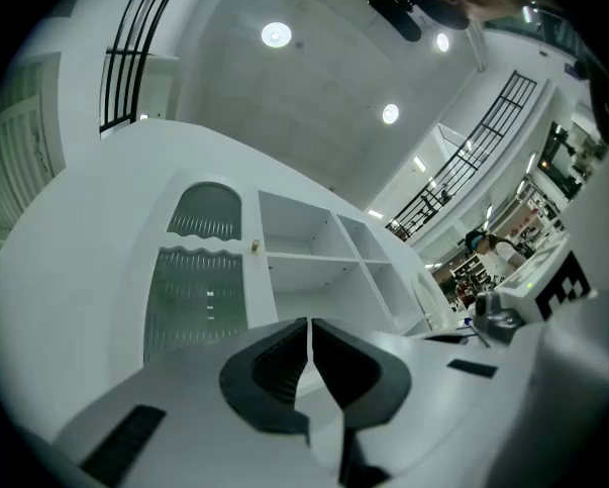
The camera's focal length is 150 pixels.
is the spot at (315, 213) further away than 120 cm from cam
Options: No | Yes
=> No
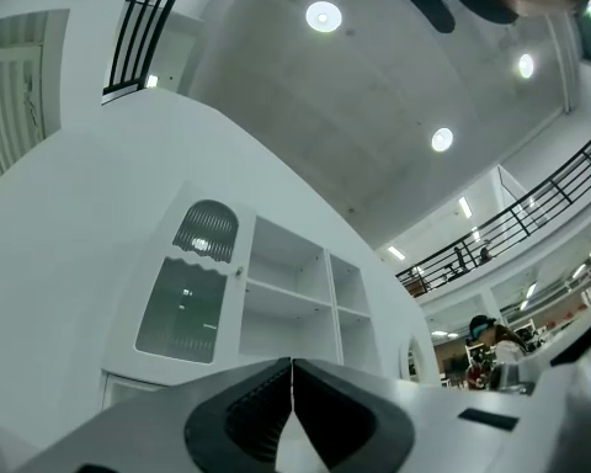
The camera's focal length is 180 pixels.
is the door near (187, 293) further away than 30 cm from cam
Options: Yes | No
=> Yes
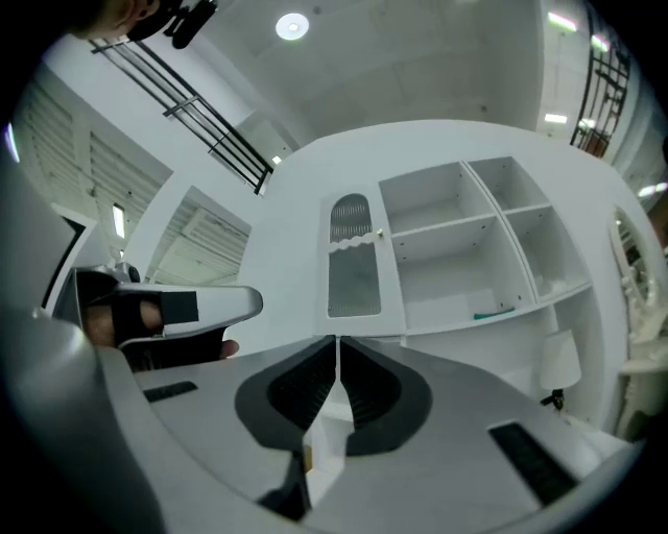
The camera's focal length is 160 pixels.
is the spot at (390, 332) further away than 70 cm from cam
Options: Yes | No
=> No
